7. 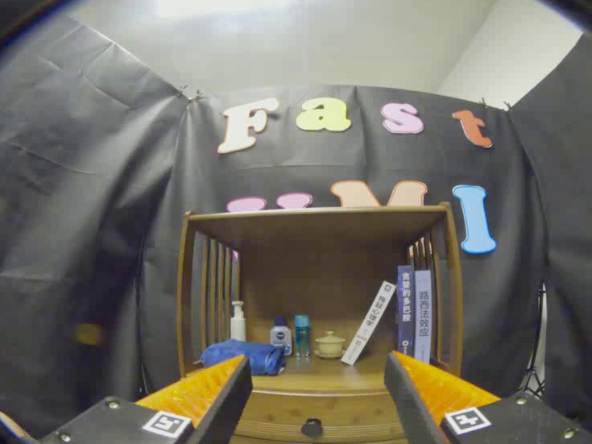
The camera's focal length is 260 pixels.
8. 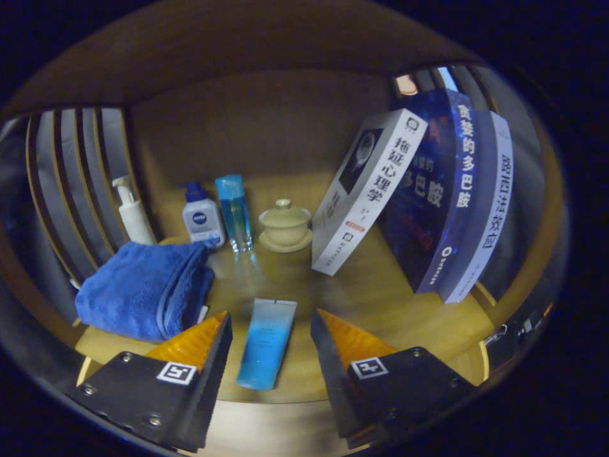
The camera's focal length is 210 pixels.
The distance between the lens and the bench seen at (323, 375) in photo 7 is 17.9 in.
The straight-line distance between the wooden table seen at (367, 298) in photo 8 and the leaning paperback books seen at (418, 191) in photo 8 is 6.2 in.
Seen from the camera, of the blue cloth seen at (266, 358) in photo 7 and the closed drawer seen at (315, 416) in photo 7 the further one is the blue cloth.
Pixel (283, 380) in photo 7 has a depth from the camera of 16.8 in.
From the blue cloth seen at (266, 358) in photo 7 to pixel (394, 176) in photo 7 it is 32.1 in.
